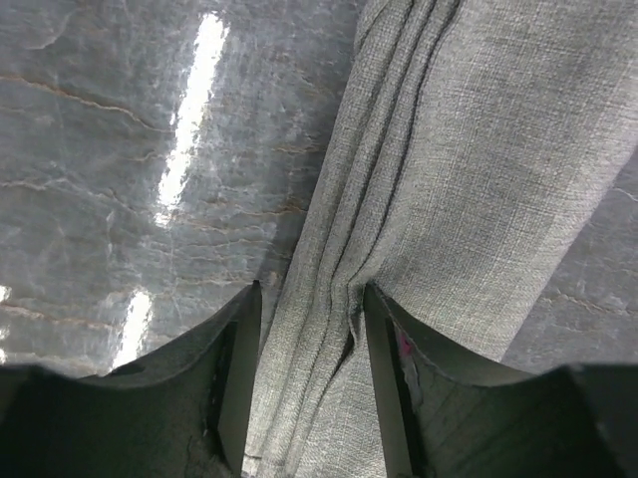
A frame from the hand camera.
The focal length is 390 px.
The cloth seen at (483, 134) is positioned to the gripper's right.
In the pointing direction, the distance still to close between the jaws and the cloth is 2.4 centimeters.
